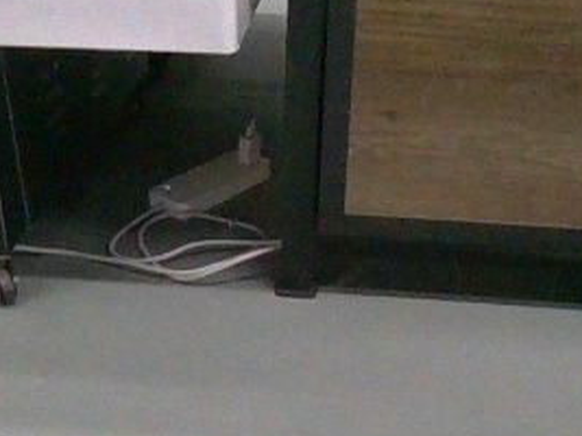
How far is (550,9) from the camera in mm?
896

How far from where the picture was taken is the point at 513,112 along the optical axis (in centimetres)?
95.0

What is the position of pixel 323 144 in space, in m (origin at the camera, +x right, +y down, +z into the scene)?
(0.036, -0.080, 0.981)

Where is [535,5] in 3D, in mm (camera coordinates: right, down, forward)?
(246, -213, 897)

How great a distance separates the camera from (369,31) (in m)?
0.93

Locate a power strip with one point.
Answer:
(212, 182)

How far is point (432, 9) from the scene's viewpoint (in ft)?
2.98

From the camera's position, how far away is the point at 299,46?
36.72 inches

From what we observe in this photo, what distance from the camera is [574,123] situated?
950mm

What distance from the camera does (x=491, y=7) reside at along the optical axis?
0.90 metres

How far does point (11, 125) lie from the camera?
105.3 centimetres
